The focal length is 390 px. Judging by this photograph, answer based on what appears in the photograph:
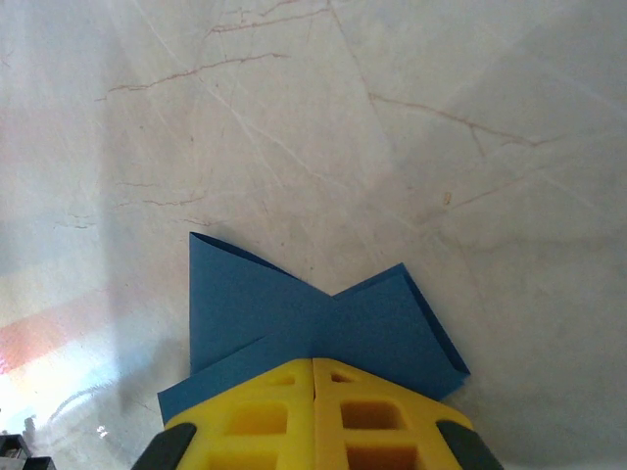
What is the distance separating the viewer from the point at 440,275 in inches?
2.65

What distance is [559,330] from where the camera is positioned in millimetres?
59

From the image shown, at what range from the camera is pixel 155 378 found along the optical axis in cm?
14.9

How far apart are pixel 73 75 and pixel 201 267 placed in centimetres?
7.3

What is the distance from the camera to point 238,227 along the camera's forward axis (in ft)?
0.308

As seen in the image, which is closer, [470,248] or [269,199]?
[470,248]

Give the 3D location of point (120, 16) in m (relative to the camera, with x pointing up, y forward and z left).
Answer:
(0.056, 0.096, 0.048)

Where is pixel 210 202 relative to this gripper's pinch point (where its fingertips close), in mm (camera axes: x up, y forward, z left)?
(44, 5, 27)

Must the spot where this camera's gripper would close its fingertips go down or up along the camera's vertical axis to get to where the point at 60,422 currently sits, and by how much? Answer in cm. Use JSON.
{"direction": "down", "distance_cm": 9.3}

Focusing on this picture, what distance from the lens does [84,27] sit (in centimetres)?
10.6

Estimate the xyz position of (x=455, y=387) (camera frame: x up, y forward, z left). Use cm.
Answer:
(-2.8, 7.0, -2.7)

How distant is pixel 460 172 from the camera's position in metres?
0.060

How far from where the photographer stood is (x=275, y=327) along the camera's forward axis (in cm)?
9.4

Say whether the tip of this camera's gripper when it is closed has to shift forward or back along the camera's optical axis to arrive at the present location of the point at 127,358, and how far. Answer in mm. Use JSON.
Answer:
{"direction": "forward", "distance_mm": 66}

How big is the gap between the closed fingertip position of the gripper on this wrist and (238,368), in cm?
2.5

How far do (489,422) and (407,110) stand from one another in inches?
2.29

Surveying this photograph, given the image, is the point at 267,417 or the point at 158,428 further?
the point at 158,428

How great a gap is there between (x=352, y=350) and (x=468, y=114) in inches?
1.99

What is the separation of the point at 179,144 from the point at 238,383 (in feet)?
0.220

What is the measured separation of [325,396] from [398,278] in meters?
0.026

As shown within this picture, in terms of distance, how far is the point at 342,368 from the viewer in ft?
0.277

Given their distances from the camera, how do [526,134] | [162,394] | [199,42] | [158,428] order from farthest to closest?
[158,428]
[162,394]
[199,42]
[526,134]

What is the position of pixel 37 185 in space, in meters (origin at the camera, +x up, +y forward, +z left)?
(0.021, 0.159, 0.113)

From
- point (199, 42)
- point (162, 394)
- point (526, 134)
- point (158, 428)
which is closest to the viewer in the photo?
point (526, 134)

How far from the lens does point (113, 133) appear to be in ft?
0.374

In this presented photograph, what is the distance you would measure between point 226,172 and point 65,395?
22.4 cm

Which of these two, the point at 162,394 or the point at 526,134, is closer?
the point at 526,134
